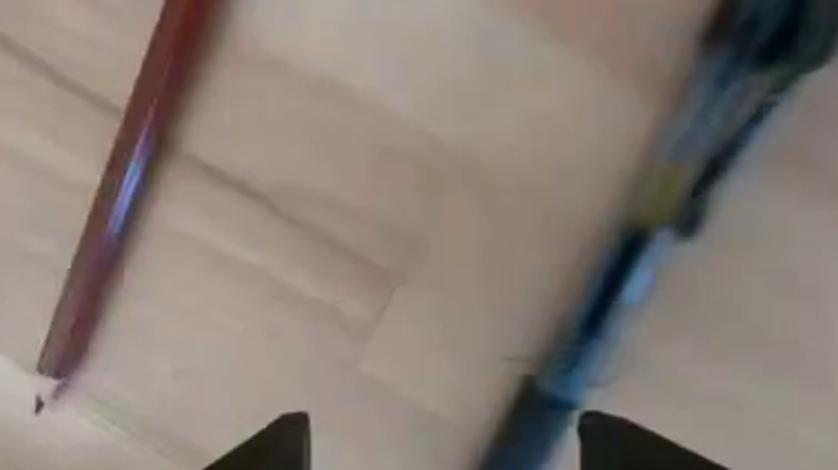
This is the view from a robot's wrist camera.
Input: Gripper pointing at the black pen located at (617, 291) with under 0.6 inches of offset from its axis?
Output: no
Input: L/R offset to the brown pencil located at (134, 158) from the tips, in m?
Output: left 0.054 meters
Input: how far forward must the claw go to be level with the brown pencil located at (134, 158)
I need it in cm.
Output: 3.5 centimeters
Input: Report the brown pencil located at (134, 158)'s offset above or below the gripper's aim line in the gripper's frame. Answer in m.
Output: up 0.037 meters
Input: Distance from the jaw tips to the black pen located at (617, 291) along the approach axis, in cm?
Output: 1.6 centimeters
